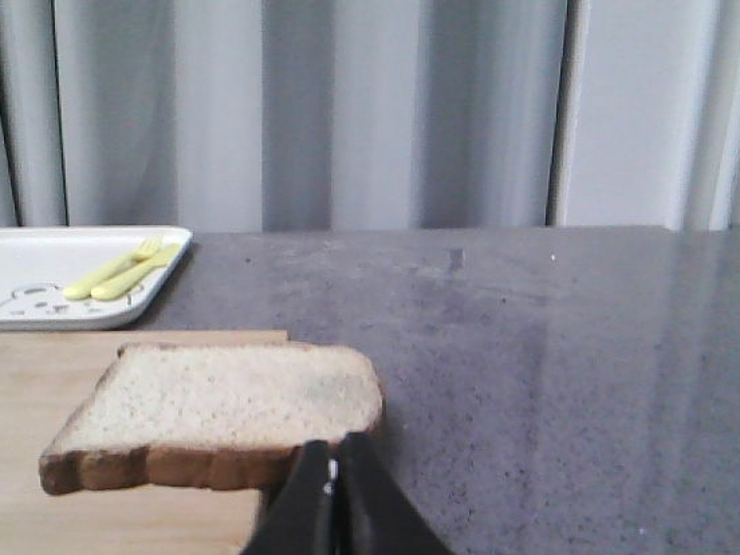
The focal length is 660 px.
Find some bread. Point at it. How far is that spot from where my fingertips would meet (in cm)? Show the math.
Where the fingertips would meet: at (347, 487), depth ≈ 11.7 cm
Bread: at (184, 416), depth ≈ 29.1 cm
Forward = object depth - fingertip depth = 29.1 - 11.7 = 17.4 cm
Right of the fingertips ≈ -6.7 cm
Down from the fingertips ≈ 1.6 cm
Straight-line distance = √(forward² + right² + down²) = √(17.4² + (-6.7)² + 1.6²) = 18.7 cm
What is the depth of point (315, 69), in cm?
71.9
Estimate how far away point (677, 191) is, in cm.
71.5
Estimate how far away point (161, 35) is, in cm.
72.1
